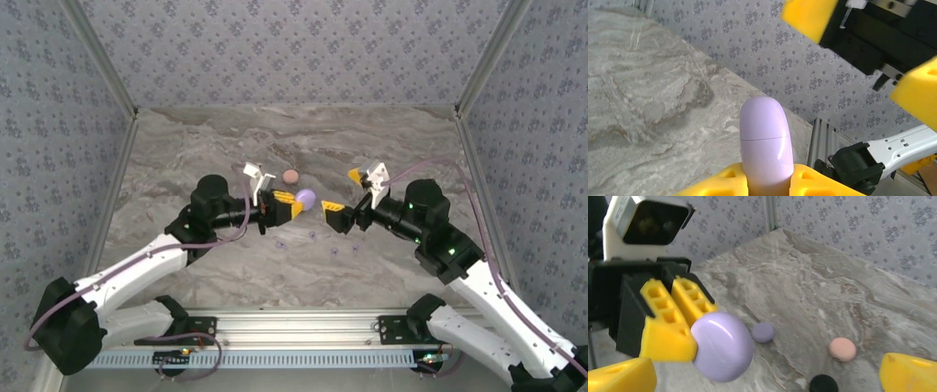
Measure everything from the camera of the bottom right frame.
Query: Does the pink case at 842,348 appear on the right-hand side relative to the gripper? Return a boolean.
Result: true
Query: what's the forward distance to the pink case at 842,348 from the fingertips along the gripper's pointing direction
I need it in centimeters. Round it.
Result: 27
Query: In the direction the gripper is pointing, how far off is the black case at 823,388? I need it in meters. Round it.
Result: 0.19
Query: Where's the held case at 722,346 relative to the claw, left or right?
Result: left
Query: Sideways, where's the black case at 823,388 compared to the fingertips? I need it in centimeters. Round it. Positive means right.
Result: 10
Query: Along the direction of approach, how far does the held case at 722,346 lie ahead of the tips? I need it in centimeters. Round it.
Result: 4
